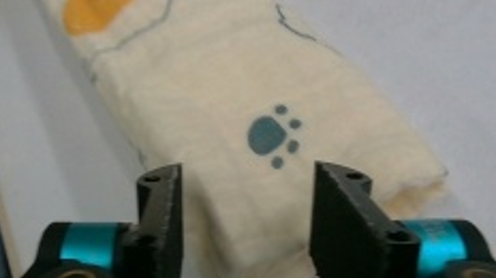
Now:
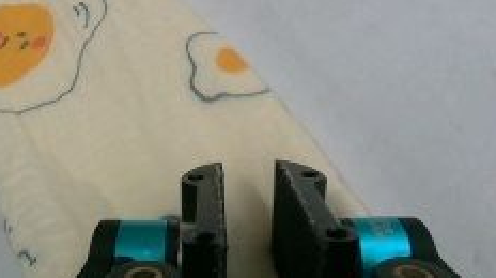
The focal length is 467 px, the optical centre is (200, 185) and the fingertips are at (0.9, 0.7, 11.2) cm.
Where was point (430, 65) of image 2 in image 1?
[483, 65]
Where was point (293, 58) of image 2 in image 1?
[362, 55]
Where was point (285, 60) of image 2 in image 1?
[354, 56]
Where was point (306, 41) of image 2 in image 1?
[373, 42]
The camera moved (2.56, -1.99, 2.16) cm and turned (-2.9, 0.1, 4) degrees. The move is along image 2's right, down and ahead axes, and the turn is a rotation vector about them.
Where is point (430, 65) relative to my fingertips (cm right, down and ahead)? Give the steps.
In image 1: (483, 65)
Lens distortion: small
Without the rotation = (483, 65) rotated by (2.9, -0.1, -4) degrees = (476, 20)
Shift in x = 476 - 430 = 46 px
Pixels from centre = 476 - 200 = 276 px
Depth = (focal length · move right - pixels from centre · move ahead) / shift = (467 · 2.56 - 276 · 2.16) / 46 = (1195.52 - 596.16) / 46 = 599.36 / 46 = 13.0 cm
Right of the camera = (x - centre x) · depth / focal length = (430 - 200) · 13.0 / 467 = 6.4 cm
Down from the camera = (y - centre y) · depth / focal length = (65 - 185) · 13.0 / 467 = -3.3 cm
From the fingertips = (right, down, depth) - fingertips = (6.4, -3.3, 13.0) - (0.9, 0.7, 11.2) = (5.5, -4.0, 1.8) cm
If I closed now, would that point be between the fingertips? no
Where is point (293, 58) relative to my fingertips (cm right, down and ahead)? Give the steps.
In image 1: (362, 55)
Lens distortion: small
Without the rotation = (362, 55) rotated by (2.9, -0.1, -4) degrees = (353, 18)
Shift in x = 353 - 293 = 60 px
Pixels from centre = 353 - 200 = 153 px
Depth = (focal length · move right - pixels from centre · move ahead) / shift = (467 · 2.56 - 153 · 2.16) / 60 = (1195.52 - 330.48) / 60 = 865.04 / 60 = 14.4 cm
Right of the camera = (x - centre x) · depth / focal length = (293 - 200) · 14.4 / 467 = 2.9 cm
Down from the camera = (y - centre y) · depth / focal length = (58 - 185) · 14.4 / 467 = -3.9 cm
From the fingertips = (right, down, depth) - fingertips = (2.9, -3.9, 14.4) - (0.9, 0.7, 11.2) = (2.0, -4.6, 3.2) cm
If I closed now, would that point be between the fingertips? no
